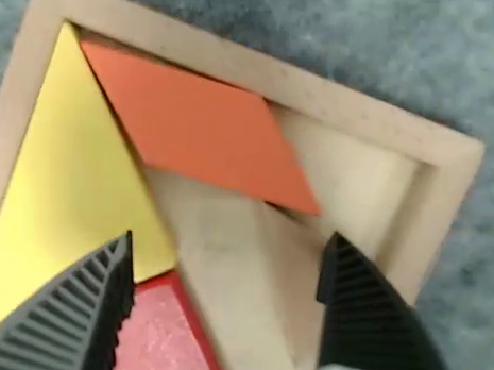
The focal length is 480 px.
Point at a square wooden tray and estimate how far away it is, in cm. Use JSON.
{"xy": [356, 121], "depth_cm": 12.3}
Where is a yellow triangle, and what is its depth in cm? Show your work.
Position in the image: (64, 195)
Endpoints: (8, 188), (172, 245)
Span in the image = √((172 - 8)² + (245 - 188)²) = 174 px
Physical span ≈ 4.7 cm
Depth = focal length × physical span / span in the image = 480 × 4.7 / 174 = 13.0 cm
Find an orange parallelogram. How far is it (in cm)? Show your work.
Position in the image: (202, 127)
Endpoints: (184, 175), (216, 80)
Span in the image = √((216 - 184)² + (175 - 80)²) = 100 px
Physical span ≈ 2.6 cm
Depth = focal length × physical span / span in the image = 480 × 2.6 / 100 = 12.5 cm
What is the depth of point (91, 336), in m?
0.088
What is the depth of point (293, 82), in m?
0.122
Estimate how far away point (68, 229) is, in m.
0.130
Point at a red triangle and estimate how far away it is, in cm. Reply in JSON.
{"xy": [155, 366], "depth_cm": 13.8}
